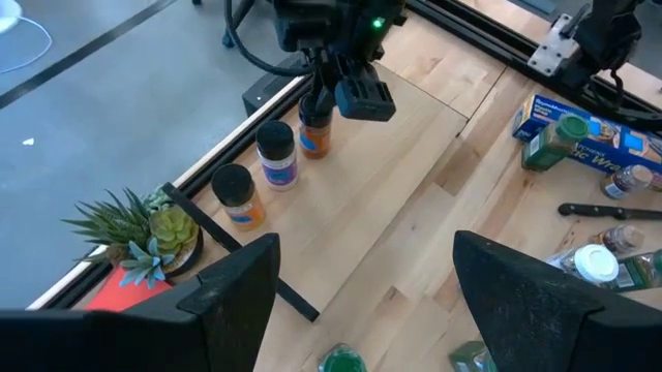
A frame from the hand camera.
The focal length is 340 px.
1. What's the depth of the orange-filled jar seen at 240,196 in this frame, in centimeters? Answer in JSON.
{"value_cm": 36.5}
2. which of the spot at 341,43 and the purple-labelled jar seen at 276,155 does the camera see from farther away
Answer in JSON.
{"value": "purple-labelled jar seen at 276,155"}
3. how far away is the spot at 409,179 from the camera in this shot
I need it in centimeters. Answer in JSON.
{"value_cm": 50.4}
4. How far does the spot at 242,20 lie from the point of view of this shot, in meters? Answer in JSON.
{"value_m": 1.763}
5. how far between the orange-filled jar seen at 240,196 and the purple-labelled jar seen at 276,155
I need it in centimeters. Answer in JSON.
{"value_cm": 6.6}
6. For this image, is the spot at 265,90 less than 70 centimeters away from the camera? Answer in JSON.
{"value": false}
